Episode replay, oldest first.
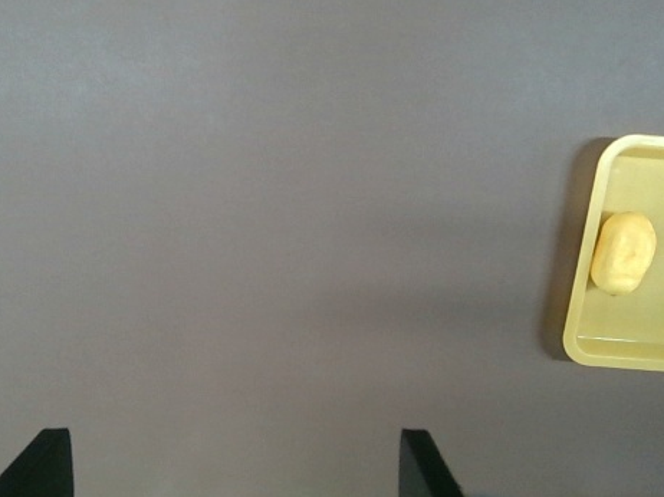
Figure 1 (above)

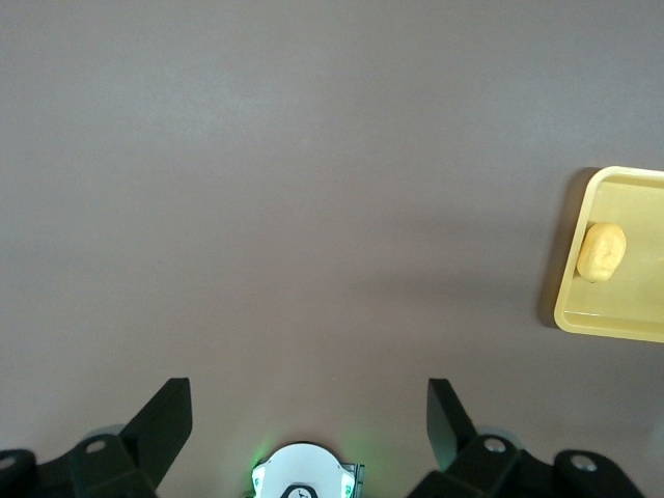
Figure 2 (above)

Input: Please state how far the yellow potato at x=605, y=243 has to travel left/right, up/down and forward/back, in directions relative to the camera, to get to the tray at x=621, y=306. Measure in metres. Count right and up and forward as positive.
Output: 0.064, -0.101, 0.057
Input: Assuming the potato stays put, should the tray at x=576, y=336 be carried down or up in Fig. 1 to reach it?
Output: up
